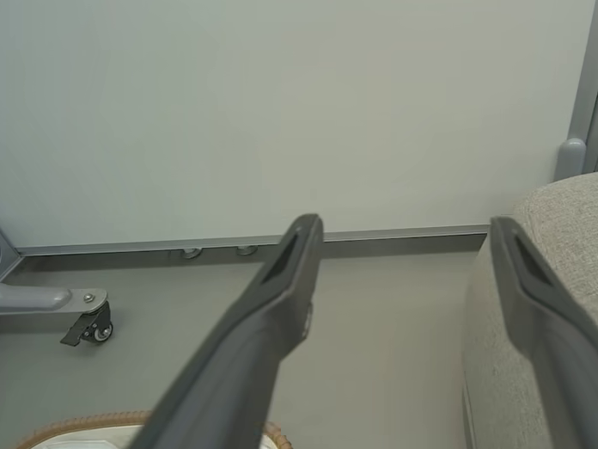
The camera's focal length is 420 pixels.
[request] distance camera the spot at <259, 392>
In centimetres, please. Leave out the unit.
[reply] 7.9
[request] Note to self: check how much farther the spot at <40, 391> is from the camera than the spot at <234, 97>. In centimetres, please. Leave out the unit.
[reply] 10.5
[request] depth from camera for the spot at <514, 188>
In centimetres, please. Leave out the unit.
[reply] 60.8
[request] I want to know how far the spot at <245, 107> is from the camera. In centimetres, please. Leave out the unit.
[reply] 60.0
